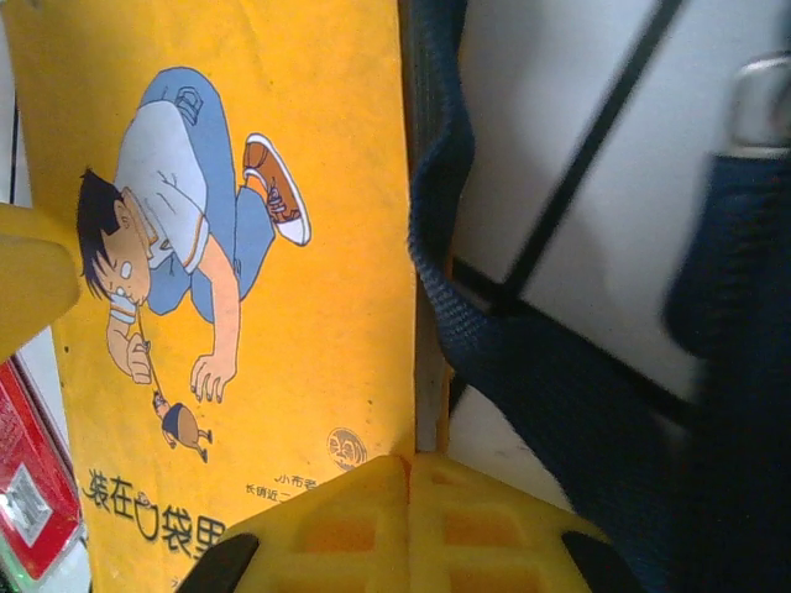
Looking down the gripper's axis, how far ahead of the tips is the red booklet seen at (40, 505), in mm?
83 millimetres forward.
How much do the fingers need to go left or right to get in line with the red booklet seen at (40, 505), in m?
Just about 0.160 metres left.
